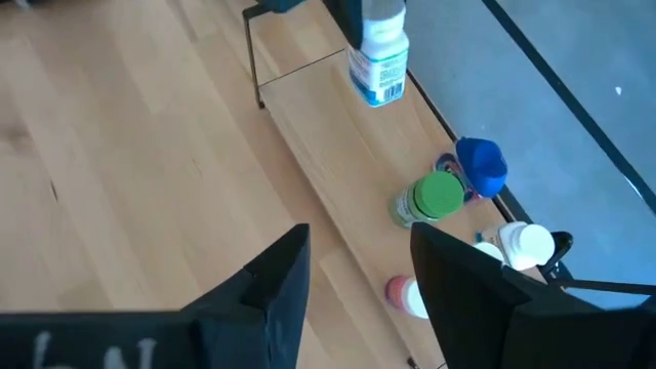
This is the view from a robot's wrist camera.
Q1. Quick one: tapping the pink-red bottle at column 404, row 295 to move it farther from the white bottle at column 525, row 244. right or left side, as seen in the image?
A1. right

Q2. Which of the blue bottle at column 480, row 163 or the white bottle at column 525, row 244 would a wiper moving downward from the image's top border reach sooner?
A2. the blue bottle

Q3. In photo terms, if a rope tied to the green bottle at column 436, row 197 is pulled rightwards, does the green bottle at column 436, row 197 move toward the centre or away from the centre?
A3. away from the centre

